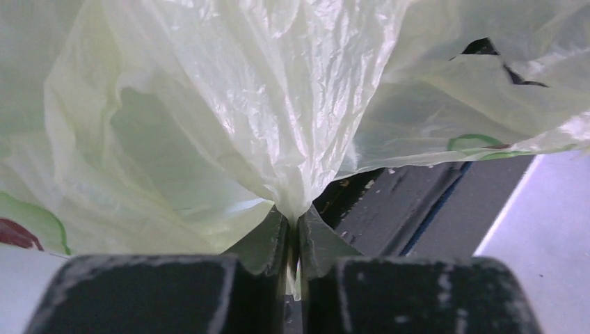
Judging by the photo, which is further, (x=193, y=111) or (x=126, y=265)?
(x=193, y=111)

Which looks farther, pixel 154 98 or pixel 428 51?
pixel 428 51

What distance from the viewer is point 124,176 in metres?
0.15

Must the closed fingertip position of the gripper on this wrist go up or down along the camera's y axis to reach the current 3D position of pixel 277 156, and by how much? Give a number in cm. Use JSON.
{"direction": "up", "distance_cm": 2.4}

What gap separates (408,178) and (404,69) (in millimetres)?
80

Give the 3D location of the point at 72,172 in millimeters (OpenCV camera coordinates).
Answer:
(-108, 3, 142)

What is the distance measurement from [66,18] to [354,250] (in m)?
0.16

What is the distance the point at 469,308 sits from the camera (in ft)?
0.10

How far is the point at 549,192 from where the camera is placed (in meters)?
0.30

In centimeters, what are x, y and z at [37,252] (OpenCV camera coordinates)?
(-12.3, 4.0, 14.0)

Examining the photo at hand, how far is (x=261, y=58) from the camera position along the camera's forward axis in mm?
145

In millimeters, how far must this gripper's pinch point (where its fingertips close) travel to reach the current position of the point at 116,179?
90

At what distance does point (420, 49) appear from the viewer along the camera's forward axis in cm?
18.9

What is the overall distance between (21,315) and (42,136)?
84 mm

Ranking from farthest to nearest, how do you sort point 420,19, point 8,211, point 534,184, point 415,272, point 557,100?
1. point 534,184
2. point 420,19
3. point 557,100
4. point 8,211
5. point 415,272

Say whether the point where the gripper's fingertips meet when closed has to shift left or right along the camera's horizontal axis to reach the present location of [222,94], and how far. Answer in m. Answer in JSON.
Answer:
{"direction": "left", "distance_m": 0.034}

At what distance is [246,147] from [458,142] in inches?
4.90

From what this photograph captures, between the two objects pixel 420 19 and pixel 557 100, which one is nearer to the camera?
pixel 557 100

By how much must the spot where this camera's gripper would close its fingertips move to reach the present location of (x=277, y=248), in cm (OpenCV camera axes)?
(-0.4, 0.4, -6.4)

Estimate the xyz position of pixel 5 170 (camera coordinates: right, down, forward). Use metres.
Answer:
(-0.129, 0.001, 0.131)

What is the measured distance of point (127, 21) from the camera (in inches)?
5.49

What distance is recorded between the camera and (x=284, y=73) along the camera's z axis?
14.4 centimetres

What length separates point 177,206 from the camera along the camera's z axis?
0.504 ft

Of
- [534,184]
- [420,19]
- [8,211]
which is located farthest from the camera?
[534,184]

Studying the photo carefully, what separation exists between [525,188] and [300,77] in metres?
0.26

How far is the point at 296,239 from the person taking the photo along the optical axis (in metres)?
0.11

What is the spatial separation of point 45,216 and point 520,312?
17.9 cm
